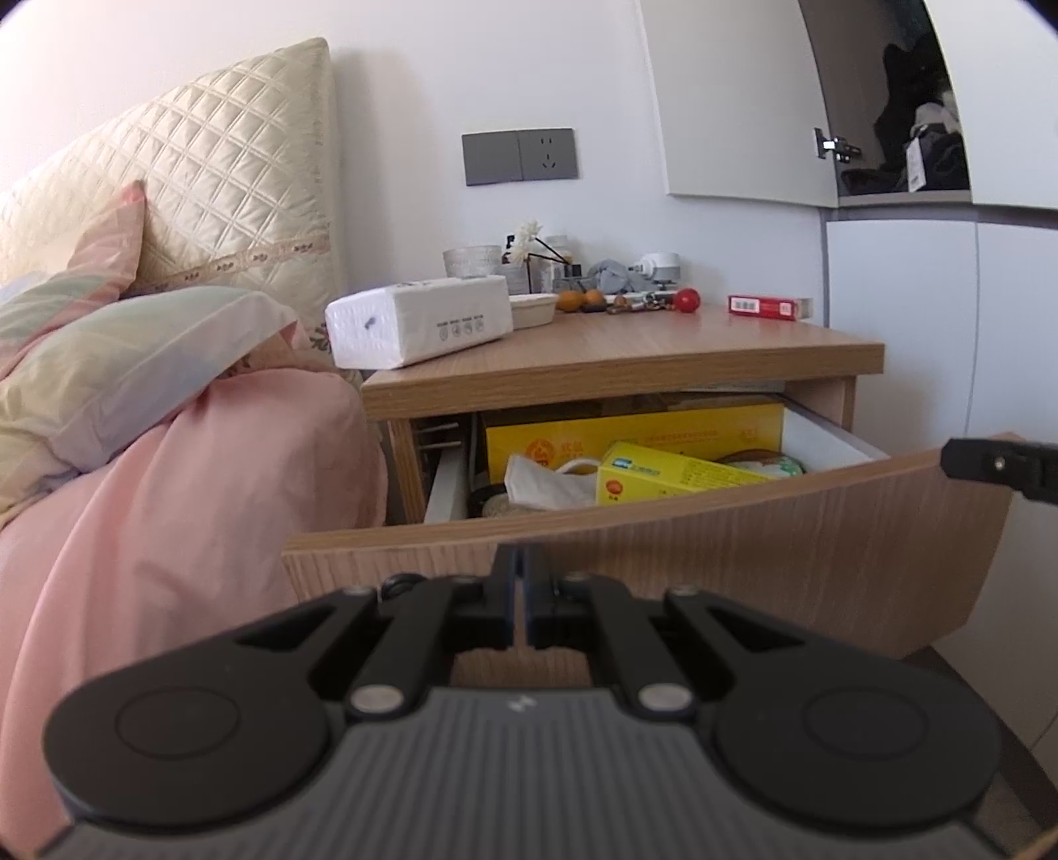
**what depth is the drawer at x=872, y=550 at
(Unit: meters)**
0.16 m

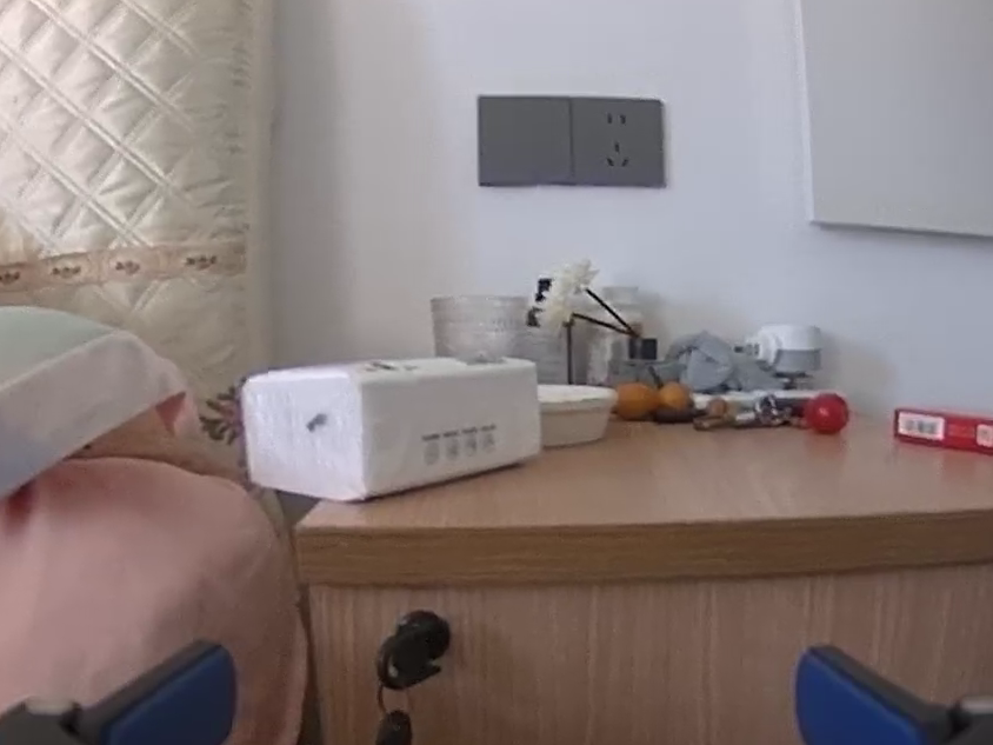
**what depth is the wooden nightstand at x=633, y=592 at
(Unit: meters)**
0.35 m

